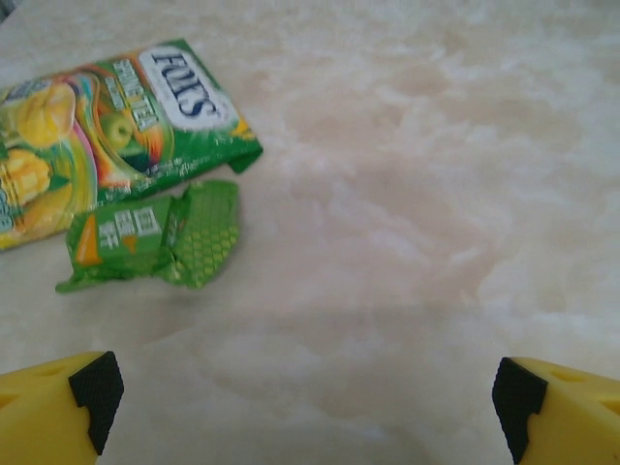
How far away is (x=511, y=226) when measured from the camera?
0.177 metres

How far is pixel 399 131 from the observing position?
22.1 cm

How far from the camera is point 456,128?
0.219 meters

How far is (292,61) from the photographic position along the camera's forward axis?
10.79 inches

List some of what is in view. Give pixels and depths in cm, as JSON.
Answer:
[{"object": "green snack bag", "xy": [107, 126], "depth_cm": 20.1}, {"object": "small green packet", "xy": [155, 237], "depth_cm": 16.3}]

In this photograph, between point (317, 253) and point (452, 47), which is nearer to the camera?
point (317, 253)

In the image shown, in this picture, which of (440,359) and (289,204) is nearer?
(440,359)

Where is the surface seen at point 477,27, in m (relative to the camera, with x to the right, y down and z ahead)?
(0.131, -0.157, 0.285)

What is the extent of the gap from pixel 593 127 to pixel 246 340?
221mm

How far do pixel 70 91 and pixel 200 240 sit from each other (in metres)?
0.137

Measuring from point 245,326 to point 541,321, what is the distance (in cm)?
11.8

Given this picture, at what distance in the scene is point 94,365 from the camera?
8.7 cm

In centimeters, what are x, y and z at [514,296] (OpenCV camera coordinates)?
(8.7, 2.5, 15.6)

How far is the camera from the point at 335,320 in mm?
156

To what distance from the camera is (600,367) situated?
13.8 cm

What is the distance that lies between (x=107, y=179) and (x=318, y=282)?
0.117m

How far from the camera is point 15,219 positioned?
0.178 metres

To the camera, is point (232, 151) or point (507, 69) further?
point (507, 69)
